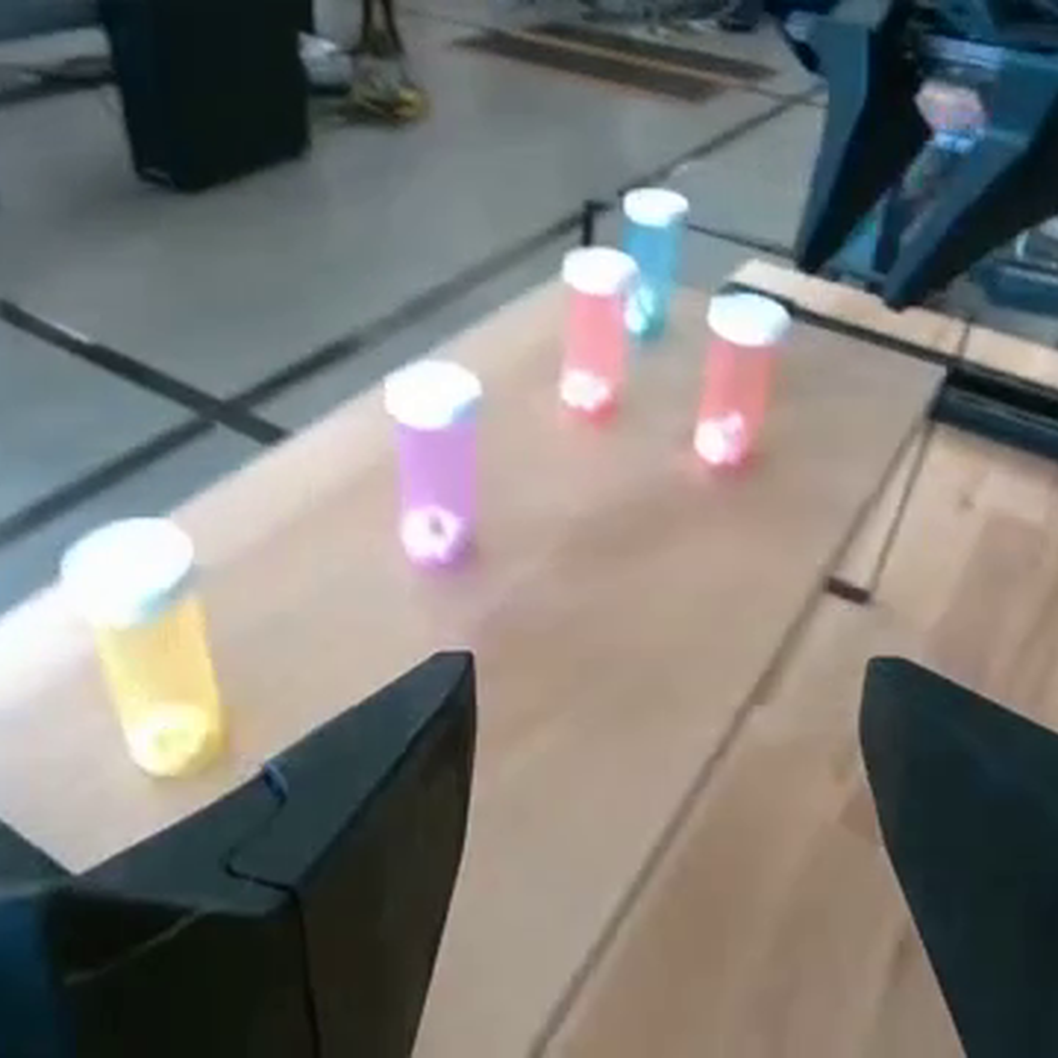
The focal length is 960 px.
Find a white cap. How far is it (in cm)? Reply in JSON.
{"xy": [127, 571], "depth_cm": 20.7}
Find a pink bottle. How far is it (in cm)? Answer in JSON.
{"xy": [747, 318], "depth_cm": 34.0}
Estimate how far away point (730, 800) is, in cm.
42.5
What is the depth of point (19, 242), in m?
2.733
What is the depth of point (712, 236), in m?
3.125
